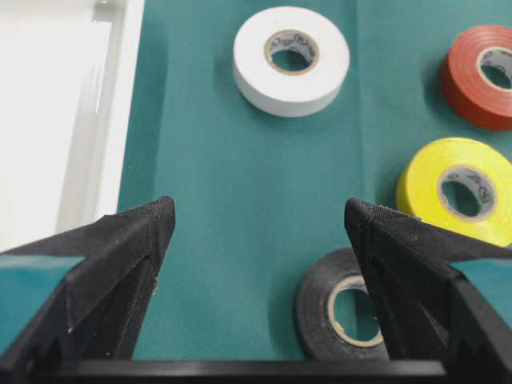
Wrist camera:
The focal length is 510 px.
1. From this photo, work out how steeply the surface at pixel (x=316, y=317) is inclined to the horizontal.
2°
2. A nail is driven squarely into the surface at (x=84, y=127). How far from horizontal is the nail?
88°
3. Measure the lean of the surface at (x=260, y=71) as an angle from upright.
89°
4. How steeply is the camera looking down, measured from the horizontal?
67°
